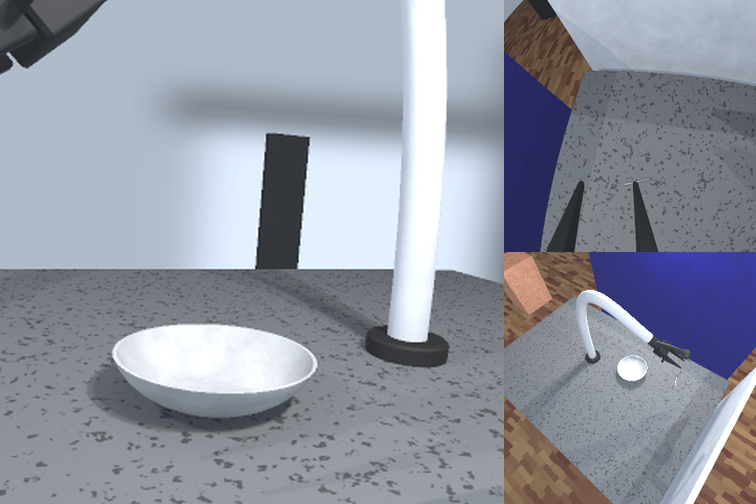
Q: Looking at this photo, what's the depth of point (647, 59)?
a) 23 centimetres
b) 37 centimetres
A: b) 37 centimetres
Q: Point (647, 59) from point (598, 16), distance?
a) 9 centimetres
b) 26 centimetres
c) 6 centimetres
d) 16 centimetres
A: d) 16 centimetres
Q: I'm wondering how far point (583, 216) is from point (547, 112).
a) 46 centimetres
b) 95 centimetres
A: a) 46 centimetres
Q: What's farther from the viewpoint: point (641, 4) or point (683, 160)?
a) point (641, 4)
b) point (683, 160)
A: b) point (683, 160)
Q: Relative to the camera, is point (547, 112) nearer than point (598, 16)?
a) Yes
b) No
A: b) No
